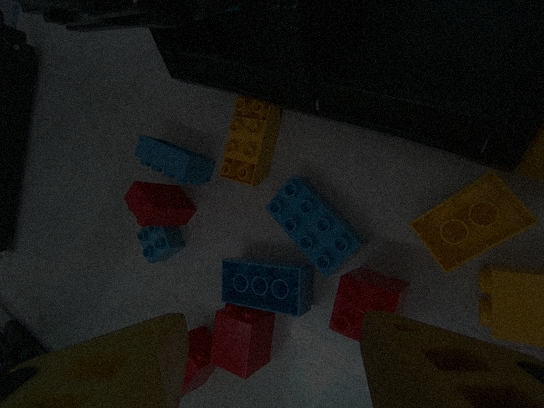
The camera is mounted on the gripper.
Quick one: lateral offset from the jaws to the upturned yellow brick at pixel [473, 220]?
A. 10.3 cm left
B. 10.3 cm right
B
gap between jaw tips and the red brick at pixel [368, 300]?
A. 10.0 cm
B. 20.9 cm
A
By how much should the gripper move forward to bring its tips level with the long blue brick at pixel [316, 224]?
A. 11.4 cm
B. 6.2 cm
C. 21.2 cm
A
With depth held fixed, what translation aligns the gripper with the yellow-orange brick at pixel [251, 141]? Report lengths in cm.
1.5 cm left; 0.7 cm up.
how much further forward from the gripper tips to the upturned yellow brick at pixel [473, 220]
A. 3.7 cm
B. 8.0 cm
B
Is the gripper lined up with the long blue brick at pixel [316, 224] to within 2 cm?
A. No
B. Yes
A
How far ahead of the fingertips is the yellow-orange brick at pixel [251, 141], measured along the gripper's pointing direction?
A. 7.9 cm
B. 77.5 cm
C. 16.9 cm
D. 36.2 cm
C
